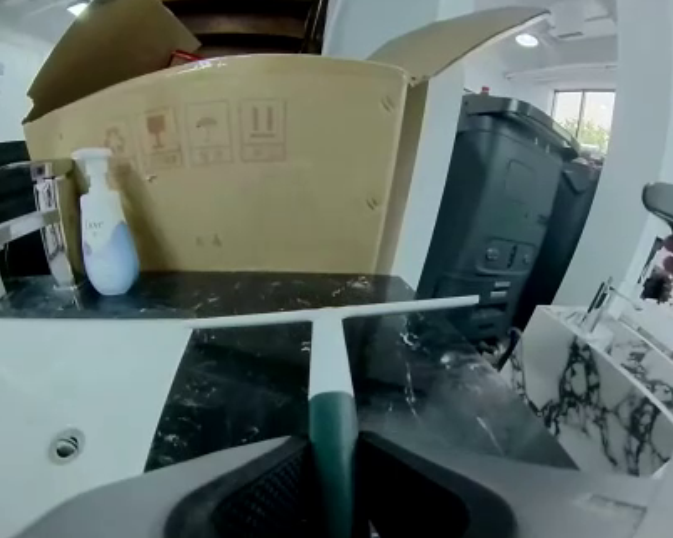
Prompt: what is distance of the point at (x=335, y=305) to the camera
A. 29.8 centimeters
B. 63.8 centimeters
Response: A

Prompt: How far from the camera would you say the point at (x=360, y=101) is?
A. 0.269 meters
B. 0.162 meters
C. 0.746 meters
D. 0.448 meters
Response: A

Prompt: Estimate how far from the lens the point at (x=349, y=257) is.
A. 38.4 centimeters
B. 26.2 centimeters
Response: A

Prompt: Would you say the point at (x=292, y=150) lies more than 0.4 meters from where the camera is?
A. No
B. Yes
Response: A

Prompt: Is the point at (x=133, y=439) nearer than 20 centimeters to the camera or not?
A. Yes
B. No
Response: A

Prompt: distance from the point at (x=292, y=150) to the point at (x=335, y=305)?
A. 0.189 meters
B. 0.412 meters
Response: A

